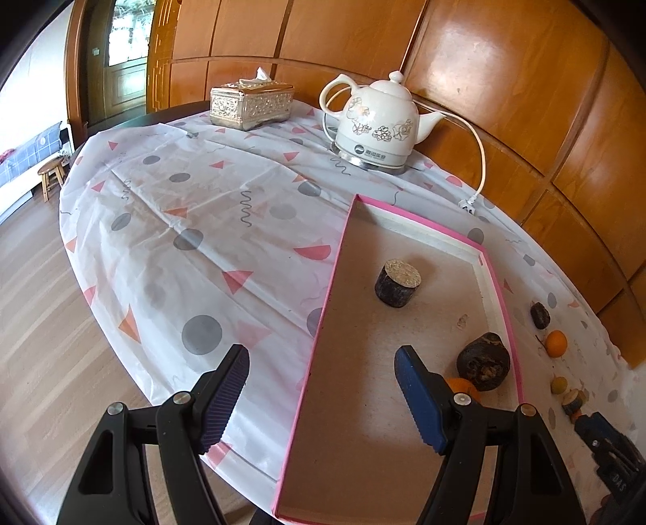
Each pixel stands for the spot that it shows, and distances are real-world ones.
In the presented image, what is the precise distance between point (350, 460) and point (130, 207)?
32.4 centimetres

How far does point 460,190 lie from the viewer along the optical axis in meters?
0.426

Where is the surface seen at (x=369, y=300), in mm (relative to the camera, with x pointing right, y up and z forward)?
(41, -16, 208)

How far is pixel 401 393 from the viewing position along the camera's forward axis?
0.159 metres

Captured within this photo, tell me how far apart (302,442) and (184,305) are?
0.126 m

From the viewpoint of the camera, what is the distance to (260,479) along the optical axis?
11.5cm

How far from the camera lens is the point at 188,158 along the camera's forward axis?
1.035ft

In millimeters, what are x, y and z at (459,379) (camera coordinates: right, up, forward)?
(95, -68, 142)

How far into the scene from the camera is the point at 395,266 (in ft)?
0.668

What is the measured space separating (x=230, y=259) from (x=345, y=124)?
1.078 ft

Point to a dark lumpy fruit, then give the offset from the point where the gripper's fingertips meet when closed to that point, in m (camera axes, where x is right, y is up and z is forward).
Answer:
[483,360], offset (0.125, -0.026, 0.023)

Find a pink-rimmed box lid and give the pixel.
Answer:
(335,259)

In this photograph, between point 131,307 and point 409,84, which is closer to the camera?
point 131,307

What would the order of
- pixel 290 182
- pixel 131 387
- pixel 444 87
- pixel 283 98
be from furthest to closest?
pixel 283 98, pixel 444 87, pixel 290 182, pixel 131 387

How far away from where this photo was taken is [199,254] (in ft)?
0.653

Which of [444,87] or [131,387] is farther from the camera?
[444,87]

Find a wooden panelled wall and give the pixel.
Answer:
[505, 81]

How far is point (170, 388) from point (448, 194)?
51.8 centimetres

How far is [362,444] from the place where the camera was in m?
0.131

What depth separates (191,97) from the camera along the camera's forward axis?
2.406ft

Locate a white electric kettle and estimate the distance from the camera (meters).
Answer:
(376, 125), 0.342 meters

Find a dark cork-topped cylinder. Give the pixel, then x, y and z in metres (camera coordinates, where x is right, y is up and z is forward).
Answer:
(398, 283), at (0.061, -0.001, 0.190)

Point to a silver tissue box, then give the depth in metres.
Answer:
[250, 105], 0.391 metres
